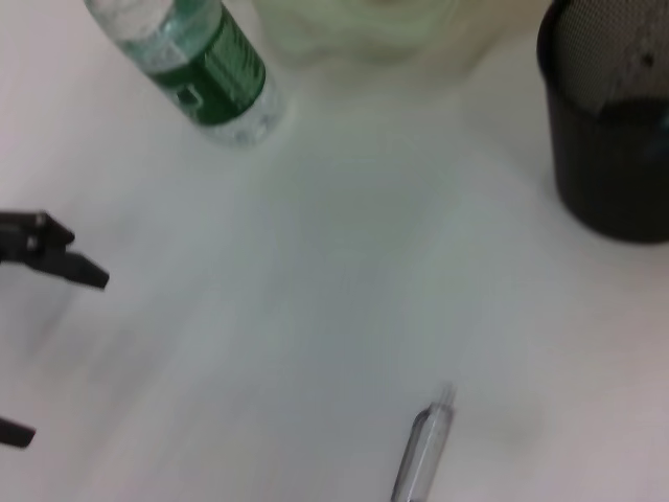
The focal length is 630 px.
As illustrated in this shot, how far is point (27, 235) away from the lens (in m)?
0.300

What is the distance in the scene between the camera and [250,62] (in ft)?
1.217

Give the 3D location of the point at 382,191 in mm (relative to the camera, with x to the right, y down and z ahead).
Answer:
(23, -34, 355)

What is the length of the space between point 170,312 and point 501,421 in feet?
0.645

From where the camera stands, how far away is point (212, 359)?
0.349 m

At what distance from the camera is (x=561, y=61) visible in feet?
0.885

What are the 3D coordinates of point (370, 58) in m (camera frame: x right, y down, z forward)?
(0.018, -0.122, 0.398)

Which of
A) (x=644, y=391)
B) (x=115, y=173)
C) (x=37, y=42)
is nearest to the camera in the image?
(x=644, y=391)

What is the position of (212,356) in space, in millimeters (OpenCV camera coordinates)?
(-71, 57, 350)

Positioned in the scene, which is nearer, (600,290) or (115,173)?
(600,290)

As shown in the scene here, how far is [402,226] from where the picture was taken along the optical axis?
341mm

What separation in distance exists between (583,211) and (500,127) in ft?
0.245

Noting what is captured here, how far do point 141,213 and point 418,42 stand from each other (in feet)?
0.674

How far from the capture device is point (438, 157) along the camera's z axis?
0.351m

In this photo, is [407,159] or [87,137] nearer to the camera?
[407,159]

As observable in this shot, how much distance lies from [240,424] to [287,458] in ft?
0.108

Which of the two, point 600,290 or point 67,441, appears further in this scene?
point 67,441

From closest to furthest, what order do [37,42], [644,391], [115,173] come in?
1. [644,391]
2. [115,173]
3. [37,42]

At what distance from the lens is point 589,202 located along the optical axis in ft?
0.929

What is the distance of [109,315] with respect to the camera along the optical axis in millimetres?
387

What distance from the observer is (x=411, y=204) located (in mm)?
345

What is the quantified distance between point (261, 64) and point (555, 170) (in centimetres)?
18.8

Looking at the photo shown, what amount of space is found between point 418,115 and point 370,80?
0.045 metres
